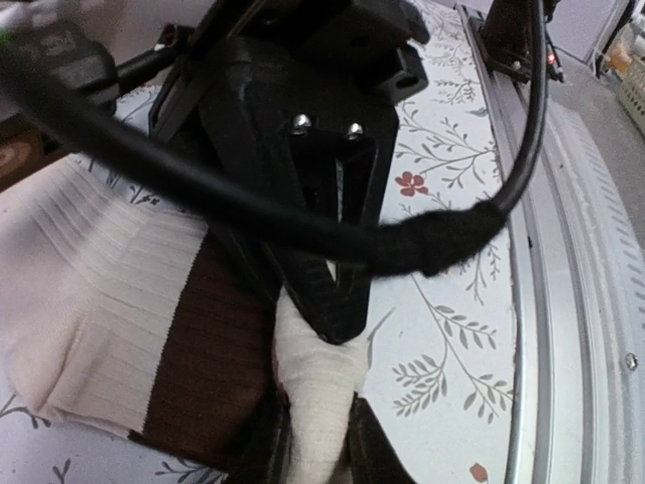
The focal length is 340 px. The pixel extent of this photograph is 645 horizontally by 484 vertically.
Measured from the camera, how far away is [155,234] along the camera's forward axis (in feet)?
0.42

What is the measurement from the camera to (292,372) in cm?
8.9

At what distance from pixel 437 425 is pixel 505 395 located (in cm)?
3.3

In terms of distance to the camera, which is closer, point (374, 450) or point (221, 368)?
point (374, 450)

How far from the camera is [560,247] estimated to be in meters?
0.16

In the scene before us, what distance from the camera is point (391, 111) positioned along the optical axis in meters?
0.11

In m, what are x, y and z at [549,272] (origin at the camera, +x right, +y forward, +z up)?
(0.120, 0.151, -0.019)

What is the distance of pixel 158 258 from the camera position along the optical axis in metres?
0.12

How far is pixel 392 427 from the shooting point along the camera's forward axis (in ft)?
0.34

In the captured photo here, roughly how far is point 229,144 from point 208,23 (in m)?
0.04

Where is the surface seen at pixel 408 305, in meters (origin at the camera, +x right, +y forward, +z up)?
(0.035, 0.131, -0.027)

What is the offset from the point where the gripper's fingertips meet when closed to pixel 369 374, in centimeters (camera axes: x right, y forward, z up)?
(1.7, 1.9, 0.4)

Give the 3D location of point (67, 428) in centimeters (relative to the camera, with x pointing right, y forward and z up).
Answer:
(-8.6, 8.3, -6.5)

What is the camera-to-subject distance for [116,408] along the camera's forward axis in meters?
0.09

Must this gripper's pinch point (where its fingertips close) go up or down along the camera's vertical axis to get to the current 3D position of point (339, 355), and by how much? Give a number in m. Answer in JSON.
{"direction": "up", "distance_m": 0.018}

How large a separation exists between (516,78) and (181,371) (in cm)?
38.7

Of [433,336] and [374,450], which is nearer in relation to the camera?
[374,450]

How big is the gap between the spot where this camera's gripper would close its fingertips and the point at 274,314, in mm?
36

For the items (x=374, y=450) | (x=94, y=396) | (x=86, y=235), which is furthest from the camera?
(x=86, y=235)

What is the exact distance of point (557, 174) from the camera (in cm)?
20.4

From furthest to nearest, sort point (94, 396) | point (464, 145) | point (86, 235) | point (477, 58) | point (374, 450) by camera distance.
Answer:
point (477, 58), point (464, 145), point (86, 235), point (94, 396), point (374, 450)

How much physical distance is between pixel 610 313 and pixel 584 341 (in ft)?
0.11

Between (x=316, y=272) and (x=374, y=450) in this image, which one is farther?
(x=316, y=272)

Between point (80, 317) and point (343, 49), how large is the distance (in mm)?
125

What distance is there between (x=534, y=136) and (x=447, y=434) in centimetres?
9.9

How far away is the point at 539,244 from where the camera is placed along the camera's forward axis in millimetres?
162

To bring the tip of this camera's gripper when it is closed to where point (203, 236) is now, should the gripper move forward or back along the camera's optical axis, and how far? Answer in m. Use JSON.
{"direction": "forward", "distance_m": 0.036}
